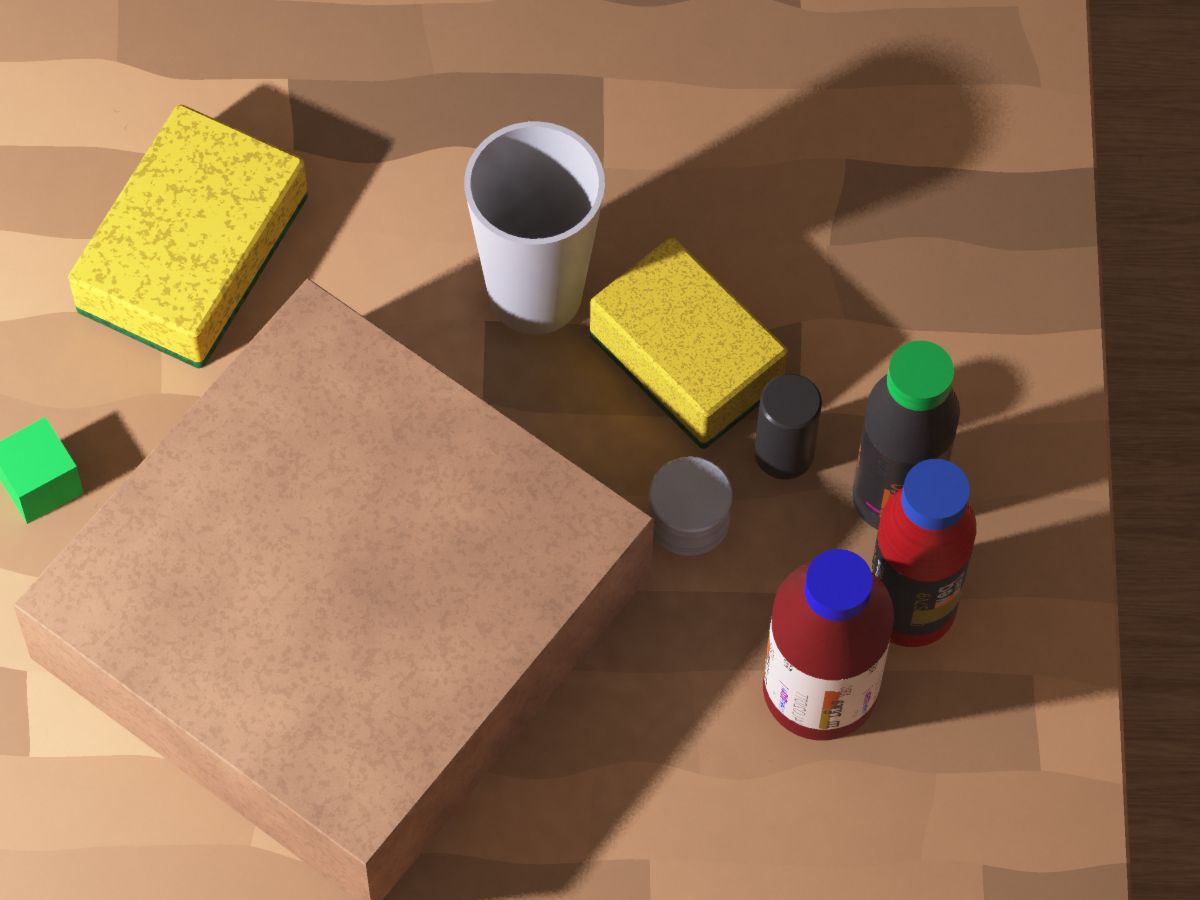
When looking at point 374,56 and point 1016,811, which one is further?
point 374,56

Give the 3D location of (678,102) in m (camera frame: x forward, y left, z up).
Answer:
(1.964, -0.041, 0.180)

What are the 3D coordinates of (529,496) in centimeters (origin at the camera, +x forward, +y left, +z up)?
(179.3, 3.3, -2.2)

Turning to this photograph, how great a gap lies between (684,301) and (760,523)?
0.116 meters

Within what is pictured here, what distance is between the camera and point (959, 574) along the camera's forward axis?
1771 mm

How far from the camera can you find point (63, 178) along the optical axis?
1.941 m

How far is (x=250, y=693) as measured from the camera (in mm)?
1749

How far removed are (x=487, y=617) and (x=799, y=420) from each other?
18.3 cm

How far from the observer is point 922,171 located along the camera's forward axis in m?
1.948

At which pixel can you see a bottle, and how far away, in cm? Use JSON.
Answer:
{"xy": [905, 424], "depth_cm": 176.2}

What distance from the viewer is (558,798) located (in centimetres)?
180.0

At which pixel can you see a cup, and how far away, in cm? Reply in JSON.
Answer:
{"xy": [534, 203], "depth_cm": 188.2}

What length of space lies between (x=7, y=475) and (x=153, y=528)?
0.095 metres

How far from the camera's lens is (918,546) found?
1741mm

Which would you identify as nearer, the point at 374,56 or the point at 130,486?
the point at 130,486

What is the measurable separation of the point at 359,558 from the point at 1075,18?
1.651 feet

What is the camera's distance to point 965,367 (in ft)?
6.236

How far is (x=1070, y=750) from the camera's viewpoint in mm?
1814
